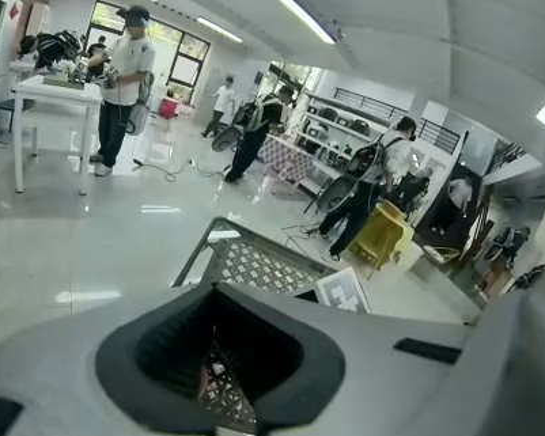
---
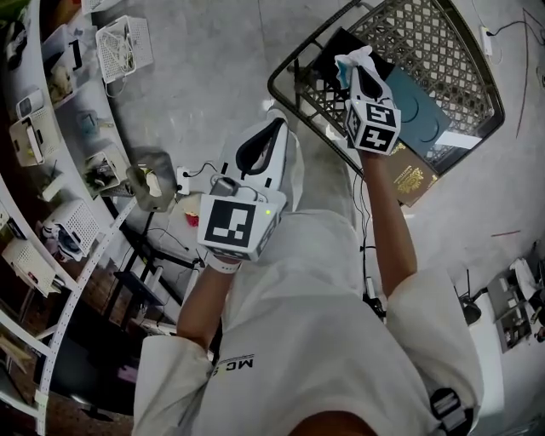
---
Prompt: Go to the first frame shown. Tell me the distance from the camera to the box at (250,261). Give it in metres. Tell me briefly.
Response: 0.66m.

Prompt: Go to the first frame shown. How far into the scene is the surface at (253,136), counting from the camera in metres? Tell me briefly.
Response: Close to 2.56m.

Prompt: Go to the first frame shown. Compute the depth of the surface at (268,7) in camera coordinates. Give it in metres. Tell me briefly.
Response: 2.58m, roughly.

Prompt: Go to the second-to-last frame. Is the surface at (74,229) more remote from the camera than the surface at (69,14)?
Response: nope

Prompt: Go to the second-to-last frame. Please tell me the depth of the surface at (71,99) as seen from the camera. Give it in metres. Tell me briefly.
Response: About 0.74m.

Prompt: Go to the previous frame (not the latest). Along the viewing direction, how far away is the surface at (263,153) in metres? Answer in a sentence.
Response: The depth is 3.27m.

